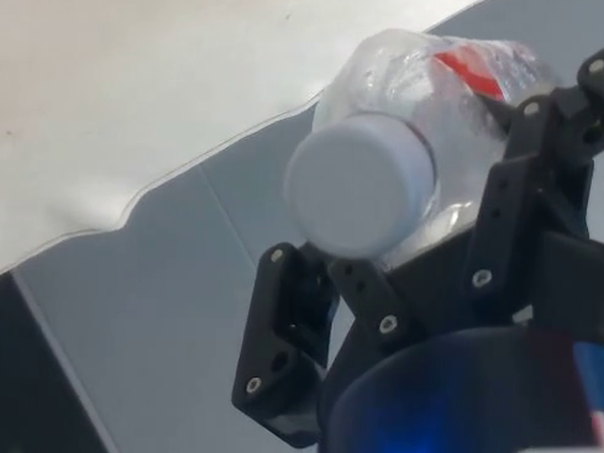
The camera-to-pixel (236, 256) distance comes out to 1.23 m.
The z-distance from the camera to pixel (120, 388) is 1.26 m.
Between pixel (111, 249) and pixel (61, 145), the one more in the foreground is pixel (61, 145).
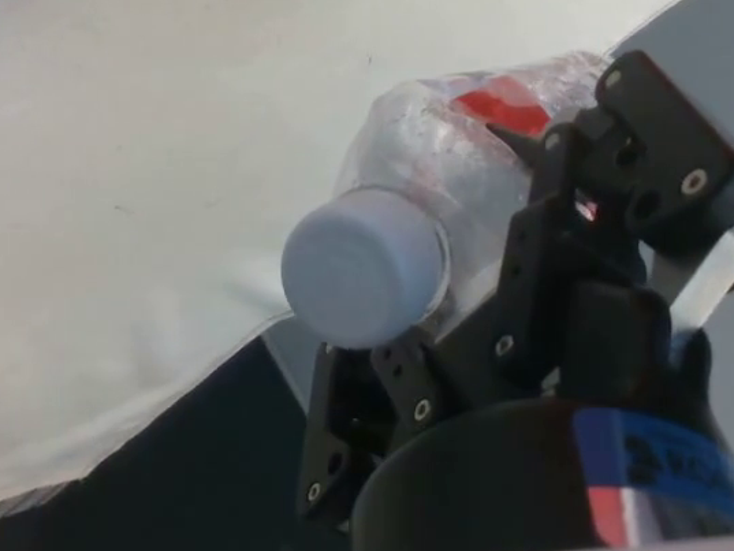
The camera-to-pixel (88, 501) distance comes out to 1.08 m.
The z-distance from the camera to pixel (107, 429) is 0.84 m.
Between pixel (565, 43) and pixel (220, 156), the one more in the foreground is pixel (220, 156).
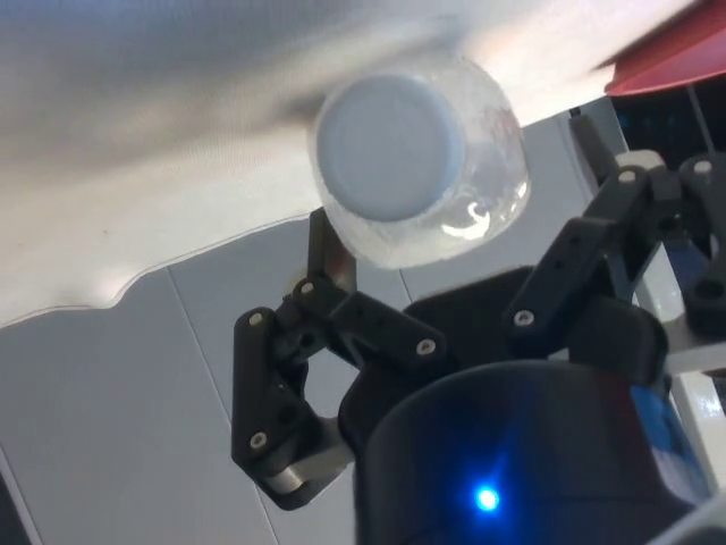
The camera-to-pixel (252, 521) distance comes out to 1.19 m.
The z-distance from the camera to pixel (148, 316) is 1.15 m.
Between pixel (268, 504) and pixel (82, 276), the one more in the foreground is pixel (82, 276).
